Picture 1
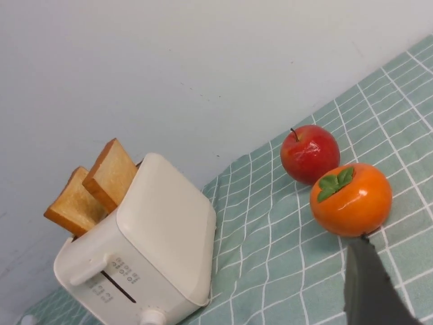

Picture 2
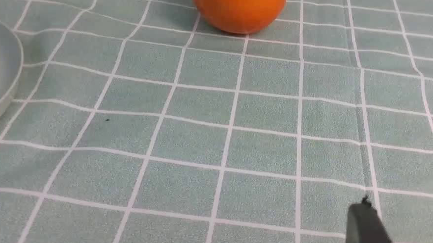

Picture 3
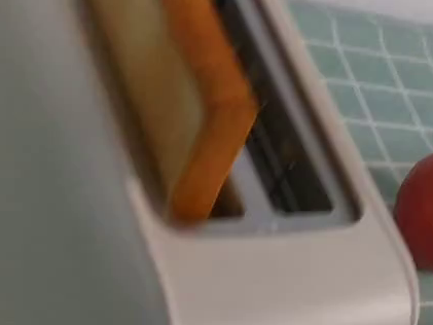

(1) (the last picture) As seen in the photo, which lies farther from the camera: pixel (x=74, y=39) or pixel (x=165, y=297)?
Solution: Pixel (x=74, y=39).
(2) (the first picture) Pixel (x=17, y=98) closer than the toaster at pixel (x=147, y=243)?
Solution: Nope.
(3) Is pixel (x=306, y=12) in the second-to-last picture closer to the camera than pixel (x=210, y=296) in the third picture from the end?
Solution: Yep.
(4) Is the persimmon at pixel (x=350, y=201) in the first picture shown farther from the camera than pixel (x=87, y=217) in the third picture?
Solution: Yep.
